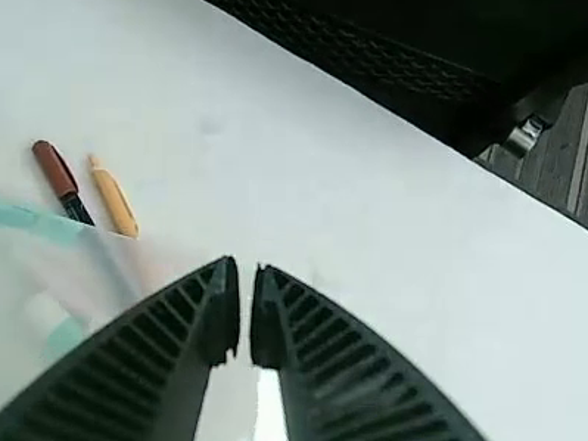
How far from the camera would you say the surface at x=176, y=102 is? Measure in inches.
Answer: approximately 18.2 inches
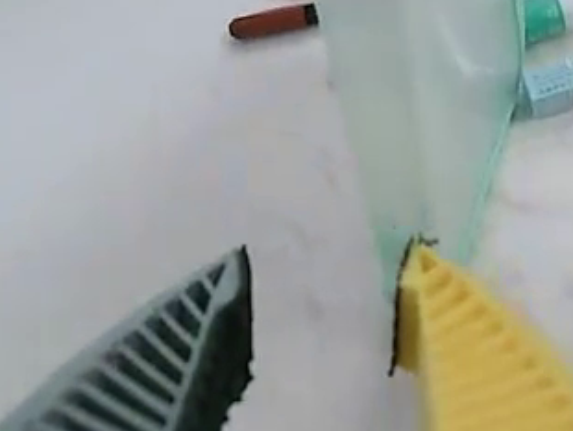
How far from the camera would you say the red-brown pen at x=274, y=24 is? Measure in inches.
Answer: approximately 17.6 inches
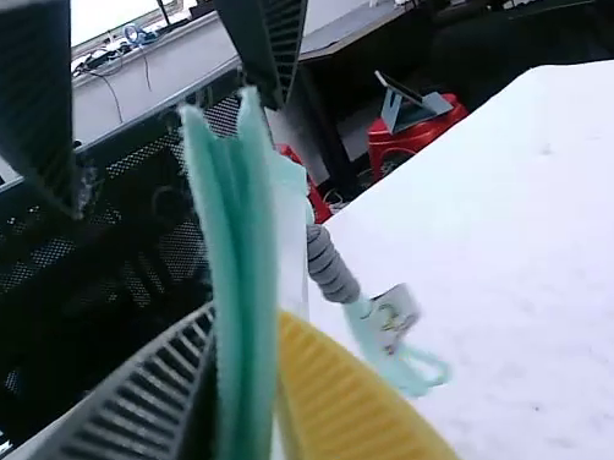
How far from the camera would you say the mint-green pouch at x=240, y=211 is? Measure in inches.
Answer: approximately 4.5 inches
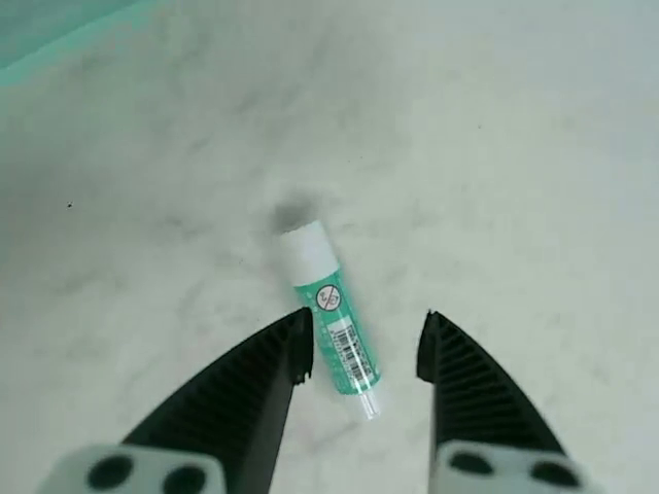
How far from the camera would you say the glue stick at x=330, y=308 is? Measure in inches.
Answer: approximately 7.2 inches
